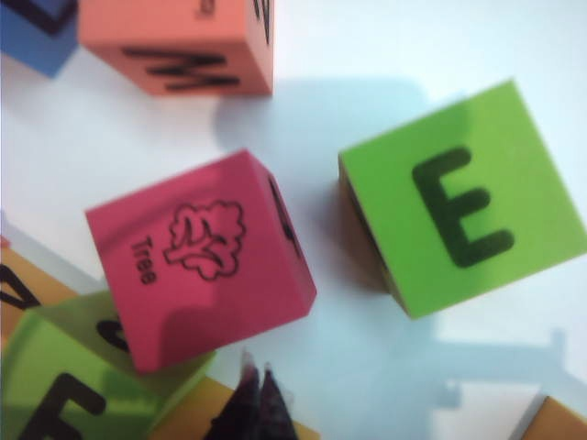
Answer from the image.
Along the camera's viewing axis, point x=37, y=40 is 16 cm out.
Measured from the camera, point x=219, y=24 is 12 cm away.
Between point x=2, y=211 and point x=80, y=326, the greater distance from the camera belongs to point x=2, y=211.
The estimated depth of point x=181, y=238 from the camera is 12 cm.
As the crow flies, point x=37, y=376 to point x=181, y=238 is 6 cm.
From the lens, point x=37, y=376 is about 12 cm away.
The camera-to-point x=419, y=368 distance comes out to 16 cm.
